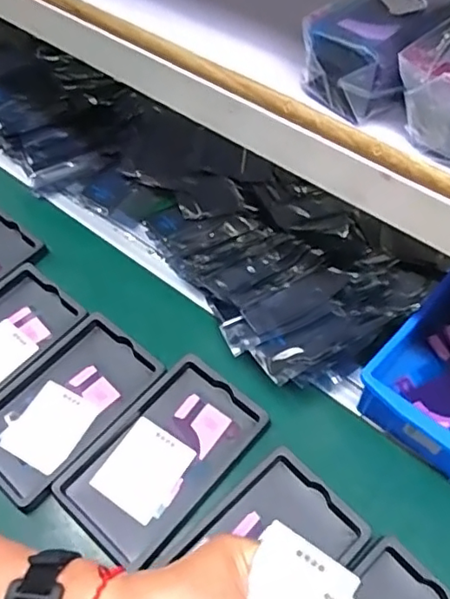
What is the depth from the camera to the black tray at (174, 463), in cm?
46.8
